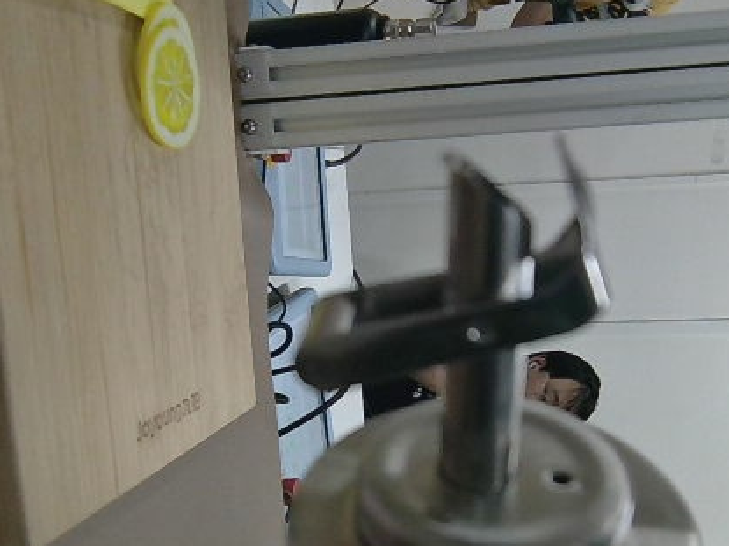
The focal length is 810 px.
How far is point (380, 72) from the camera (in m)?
0.52
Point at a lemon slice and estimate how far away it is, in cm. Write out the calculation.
Location: (166, 51)
Opposite edges: (168, 4), (168, 146)
Span in pixels = 146 - 4 = 142 px
True span ≈ 6.7 cm
Depth = focal length × true span / span in pixels = 810 × 6.7 / 142 = 38.2 cm
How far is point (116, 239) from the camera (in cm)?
36.2
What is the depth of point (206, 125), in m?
0.46
